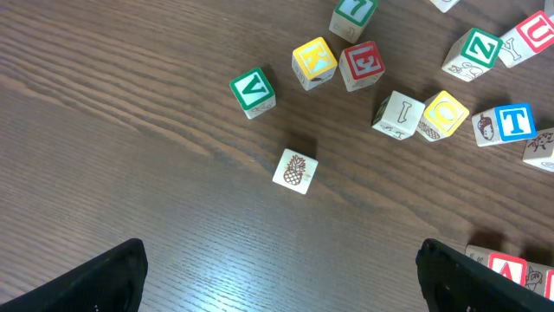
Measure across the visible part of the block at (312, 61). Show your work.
Real span ≈ 3.6 cm
Opposite edges: (304, 45), (323, 81)
Span in pixels = √((323 - 304)² + (81 - 45)²) = 41 px
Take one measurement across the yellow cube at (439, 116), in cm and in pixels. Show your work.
Real span ≈ 2.9 cm
Opposite edges: (428, 107), (455, 130)
Span in pixels = √((455 - 428)² + (130 - 107)²) = 35 px
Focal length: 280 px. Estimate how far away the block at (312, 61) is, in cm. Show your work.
Depth = focal length · real span / span in pixels = 280 · 3.6 / 41 = 24.6 cm
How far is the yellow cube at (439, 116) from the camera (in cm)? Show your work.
Depth = focal length · real span / span in pixels = 280 · 2.9 / 35 = 23.2 cm
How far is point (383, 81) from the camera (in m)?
0.271
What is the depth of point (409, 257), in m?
0.252
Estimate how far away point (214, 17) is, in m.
0.282
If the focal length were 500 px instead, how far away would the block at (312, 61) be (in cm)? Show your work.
Depth = focal length · real span / span in pixels = 500 · 3.6 / 41 = 43.9 cm
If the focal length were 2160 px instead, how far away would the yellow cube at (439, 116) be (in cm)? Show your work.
Depth = focal length · real span / span in pixels = 2160 · 2.9 / 35 = 179.0 cm
